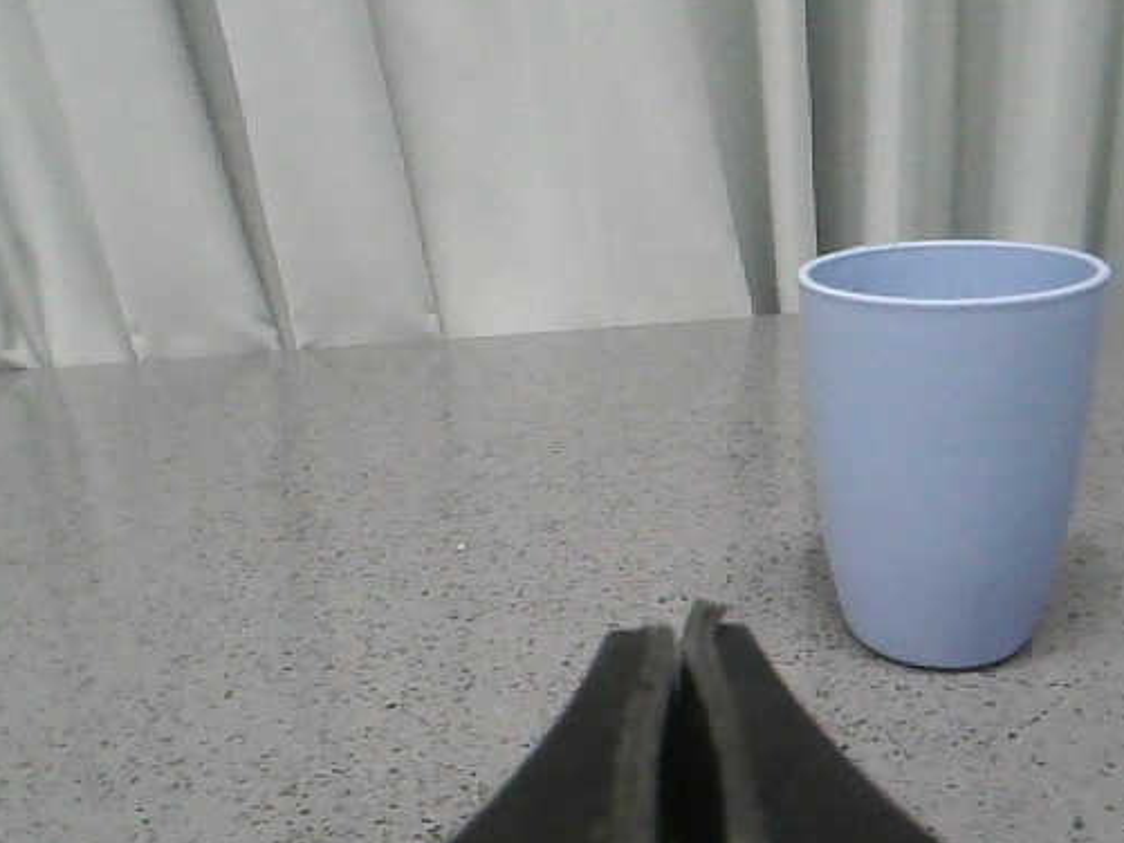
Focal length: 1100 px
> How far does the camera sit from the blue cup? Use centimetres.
26.6
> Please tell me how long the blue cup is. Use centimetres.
12.2
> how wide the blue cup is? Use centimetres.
6.7
